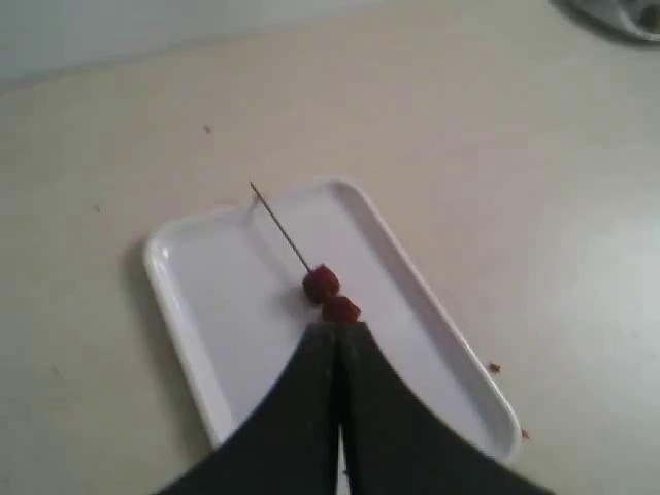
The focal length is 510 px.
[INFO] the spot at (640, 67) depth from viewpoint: 70 centimeters
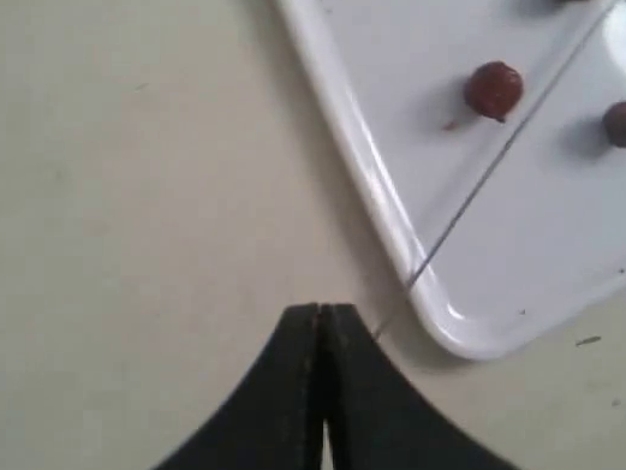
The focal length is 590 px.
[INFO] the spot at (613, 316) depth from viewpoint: 30 centimeters
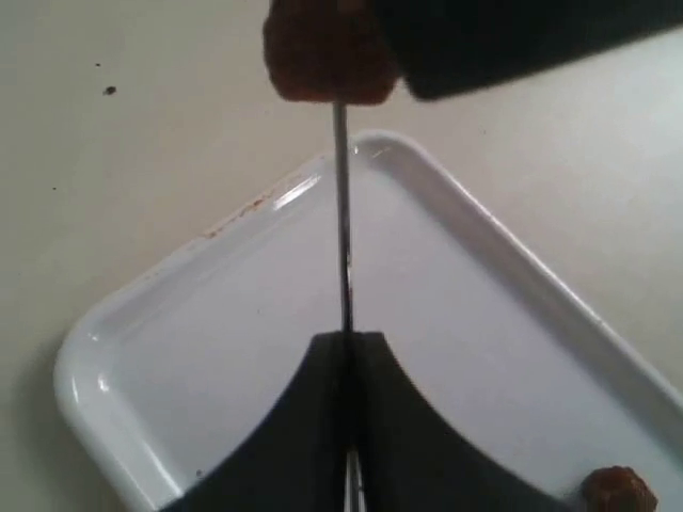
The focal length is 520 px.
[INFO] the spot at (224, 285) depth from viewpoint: 23 centimeters
